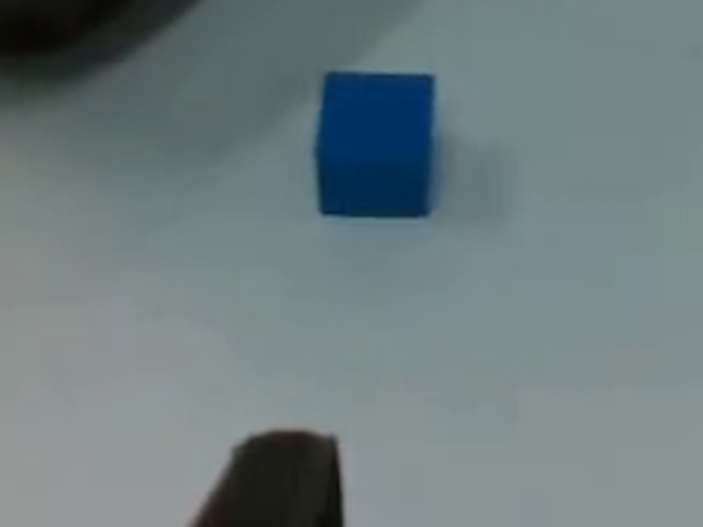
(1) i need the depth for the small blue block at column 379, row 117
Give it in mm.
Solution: Approximately 462 mm.
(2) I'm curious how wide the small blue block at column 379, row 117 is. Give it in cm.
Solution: About 2.9 cm, judging by the image.
